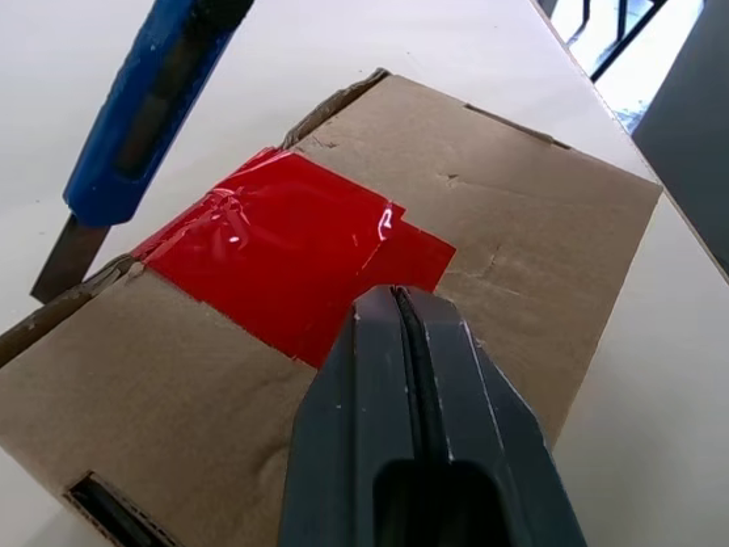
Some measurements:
(1) Quick one: depth of pixel [255, 499] (inches)? Return JSON.
Solution: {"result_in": 3.1}
(2) Of pixel [168, 332] and pixel [699, 269], which one is farther from the camera? Return JSON.
Solution: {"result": "pixel [699, 269]"}
(3) Say how far pixel [198, 215] is from pixel [79, 316]. Use inches. Return JSON.
Solution: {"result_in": 1.3}
(4) I'm trying to figure out if pixel [449, 366] or pixel [198, 215] is closer to the camera. Which? Return JSON.
Solution: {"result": "pixel [449, 366]"}
(5) For this image, determine the depth of pixel [79, 316]. Use inches. Return JSON.
Solution: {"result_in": 3.9}
